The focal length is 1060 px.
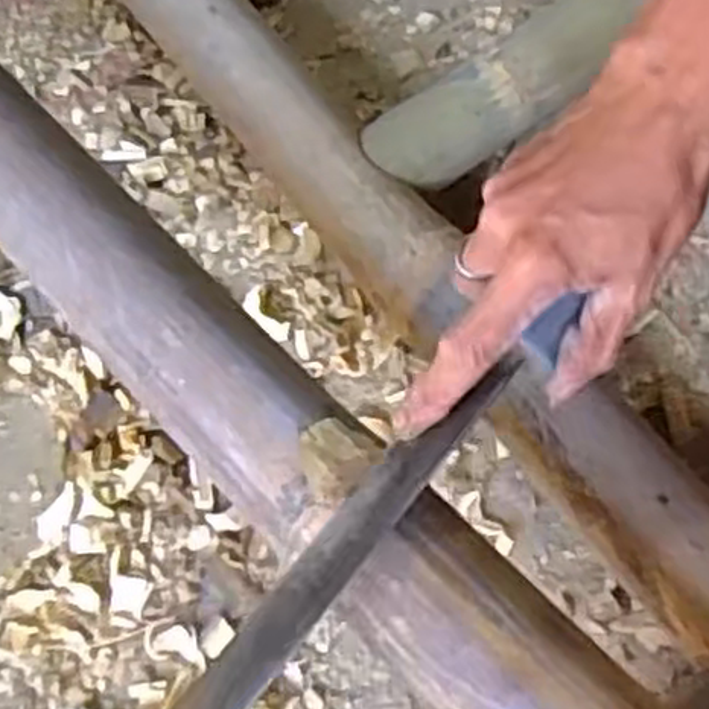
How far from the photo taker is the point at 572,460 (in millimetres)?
486

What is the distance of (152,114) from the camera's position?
2.066 feet

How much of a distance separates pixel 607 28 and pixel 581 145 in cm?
20.7

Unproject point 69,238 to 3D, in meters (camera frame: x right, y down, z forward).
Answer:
(-0.121, -0.051, 0.454)

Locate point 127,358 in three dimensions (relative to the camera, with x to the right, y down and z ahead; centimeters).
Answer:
(-9.4, -0.1, 44.9)

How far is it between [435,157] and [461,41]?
0.125 metres

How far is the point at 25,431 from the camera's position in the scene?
0.576 m

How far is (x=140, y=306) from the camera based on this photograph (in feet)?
1.457

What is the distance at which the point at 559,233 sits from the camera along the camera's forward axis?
37.3 cm

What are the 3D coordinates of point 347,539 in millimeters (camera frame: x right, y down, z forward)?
(-2, 63, 398)

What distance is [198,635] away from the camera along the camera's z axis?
53.4 cm

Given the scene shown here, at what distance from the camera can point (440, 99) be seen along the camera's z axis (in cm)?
55.0

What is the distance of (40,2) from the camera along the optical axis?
26.14 inches

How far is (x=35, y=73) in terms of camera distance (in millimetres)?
647
